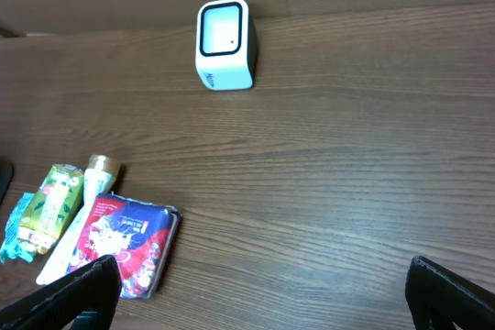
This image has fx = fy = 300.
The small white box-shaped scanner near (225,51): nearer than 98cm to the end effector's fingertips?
yes
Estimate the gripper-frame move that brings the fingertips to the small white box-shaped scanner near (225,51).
left by 5.8cm; up by 3.7cm; forward by 42.3cm
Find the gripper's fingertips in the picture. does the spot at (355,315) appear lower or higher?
lower
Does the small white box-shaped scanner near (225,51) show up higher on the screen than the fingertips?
yes
